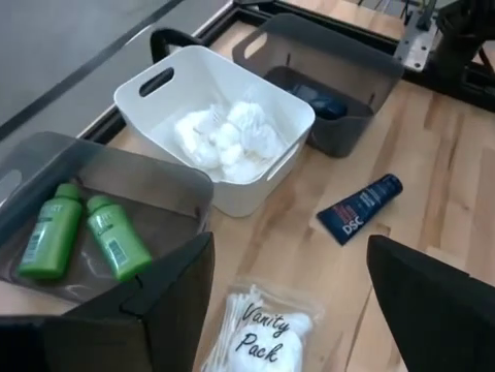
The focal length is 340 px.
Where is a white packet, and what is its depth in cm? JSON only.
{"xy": [264, 331], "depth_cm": 29.0}
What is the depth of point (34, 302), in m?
0.31
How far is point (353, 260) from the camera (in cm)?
36.0
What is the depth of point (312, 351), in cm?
30.7
